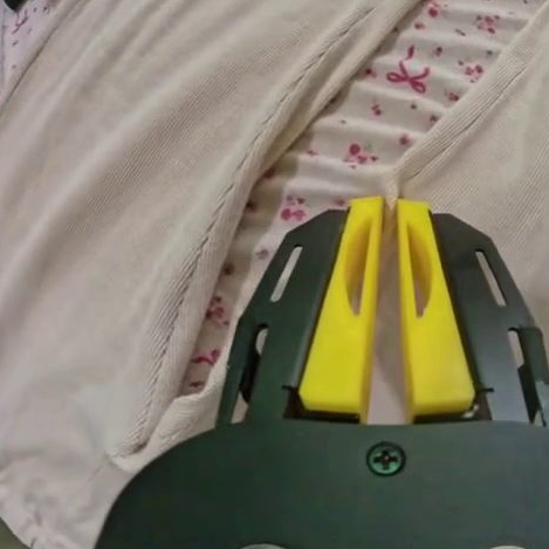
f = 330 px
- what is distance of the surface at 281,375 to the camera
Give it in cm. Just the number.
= 7.4
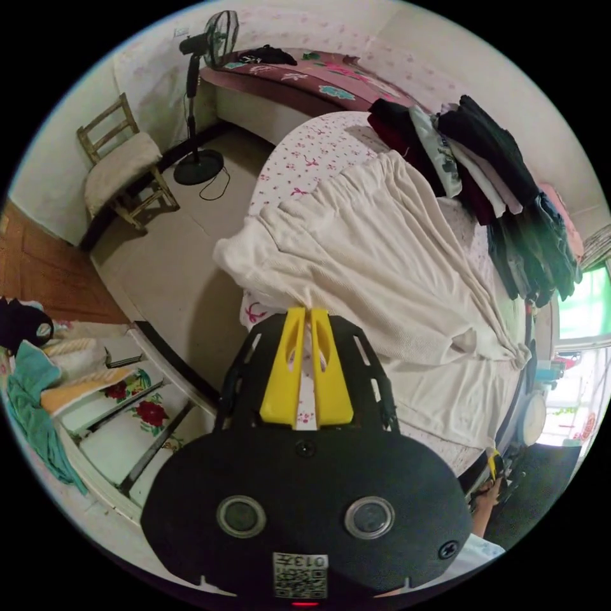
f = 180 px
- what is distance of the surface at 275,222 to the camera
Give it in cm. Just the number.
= 17.4
